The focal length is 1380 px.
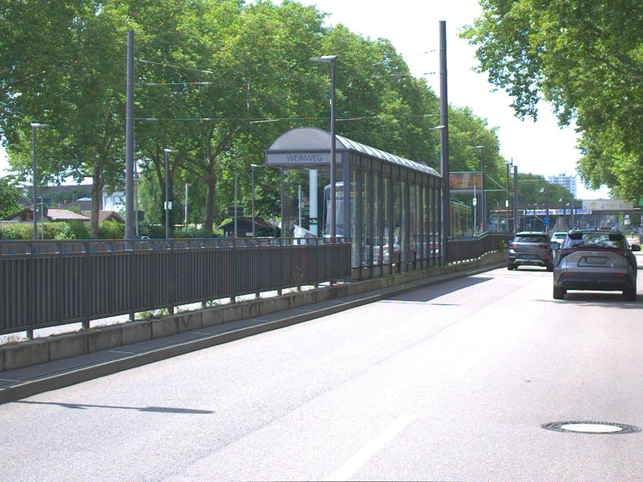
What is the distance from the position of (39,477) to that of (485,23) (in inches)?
2339

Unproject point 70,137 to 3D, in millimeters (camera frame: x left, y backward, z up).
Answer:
(14158, -77863, 5800)

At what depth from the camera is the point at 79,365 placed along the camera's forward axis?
13588 millimetres

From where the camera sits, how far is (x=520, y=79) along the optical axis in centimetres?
6455

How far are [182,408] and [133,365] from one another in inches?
99.6

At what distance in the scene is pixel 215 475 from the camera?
8518 millimetres

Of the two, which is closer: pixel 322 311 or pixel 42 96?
pixel 322 311

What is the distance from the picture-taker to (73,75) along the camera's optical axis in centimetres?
6352

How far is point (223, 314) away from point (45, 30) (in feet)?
152

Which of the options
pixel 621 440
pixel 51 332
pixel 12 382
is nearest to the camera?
pixel 621 440

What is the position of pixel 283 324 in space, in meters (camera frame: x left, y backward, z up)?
(0.56, -20.16, -1.21)

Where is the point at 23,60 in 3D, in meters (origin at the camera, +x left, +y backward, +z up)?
(13.79, -63.94, 8.31)

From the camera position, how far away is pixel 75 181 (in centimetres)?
7578

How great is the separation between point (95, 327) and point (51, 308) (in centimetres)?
117

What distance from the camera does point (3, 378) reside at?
39.8 feet

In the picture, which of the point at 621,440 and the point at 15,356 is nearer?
the point at 621,440

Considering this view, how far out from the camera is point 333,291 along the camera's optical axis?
84.1ft

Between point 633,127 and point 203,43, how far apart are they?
24.5 meters

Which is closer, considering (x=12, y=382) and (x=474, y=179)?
(x=12, y=382)

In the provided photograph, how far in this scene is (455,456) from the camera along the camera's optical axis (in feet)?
30.8

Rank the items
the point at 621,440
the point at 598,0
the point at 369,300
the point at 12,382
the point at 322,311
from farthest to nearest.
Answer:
the point at 598,0 > the point at 369,300 > the point at 322,311 > the point at 12,382 > the point at 621,440

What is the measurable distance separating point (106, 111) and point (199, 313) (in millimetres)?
49446

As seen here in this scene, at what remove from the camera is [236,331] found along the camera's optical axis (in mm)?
18271
